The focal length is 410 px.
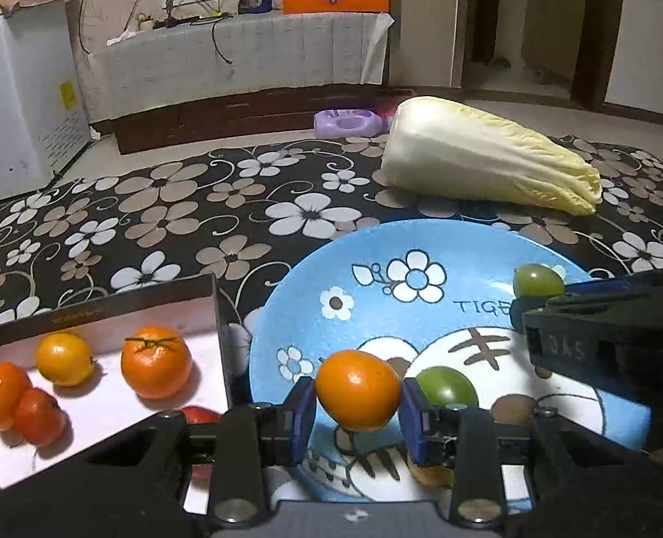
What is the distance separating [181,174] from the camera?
16.51 inches

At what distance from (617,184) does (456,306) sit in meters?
0.317

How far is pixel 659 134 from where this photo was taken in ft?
6.398

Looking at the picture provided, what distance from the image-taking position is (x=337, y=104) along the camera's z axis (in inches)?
63.45

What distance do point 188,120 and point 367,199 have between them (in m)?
1.496

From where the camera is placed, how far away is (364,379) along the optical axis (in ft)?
0.464

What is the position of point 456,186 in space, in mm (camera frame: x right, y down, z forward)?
(103, -70, 329)

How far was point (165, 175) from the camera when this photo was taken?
422 millimetres

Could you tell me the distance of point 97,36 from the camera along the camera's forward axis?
62.32 inches

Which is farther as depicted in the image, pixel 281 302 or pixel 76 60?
pixel 76 60

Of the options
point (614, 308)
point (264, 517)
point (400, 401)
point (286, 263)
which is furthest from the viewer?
point (286, 263)

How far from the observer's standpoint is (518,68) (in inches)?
110.78

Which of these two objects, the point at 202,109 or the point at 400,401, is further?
the point at 202,109

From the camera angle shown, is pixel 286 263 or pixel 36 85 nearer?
pixel 286 263

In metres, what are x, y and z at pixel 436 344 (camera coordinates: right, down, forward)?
(0.059, 0.042, 0.225)

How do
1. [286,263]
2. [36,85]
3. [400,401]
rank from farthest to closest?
[36,85] > [286,263] > [400,401]

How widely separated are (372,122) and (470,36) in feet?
2.890

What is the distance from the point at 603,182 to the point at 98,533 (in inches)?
20.02

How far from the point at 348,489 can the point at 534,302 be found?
11.9 centimetres

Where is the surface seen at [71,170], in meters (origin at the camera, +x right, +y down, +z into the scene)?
(-1.203, -0.466, 1.599)

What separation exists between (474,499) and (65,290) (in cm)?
33.2

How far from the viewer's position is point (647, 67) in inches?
72.81

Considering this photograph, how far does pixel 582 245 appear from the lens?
301 millimetres
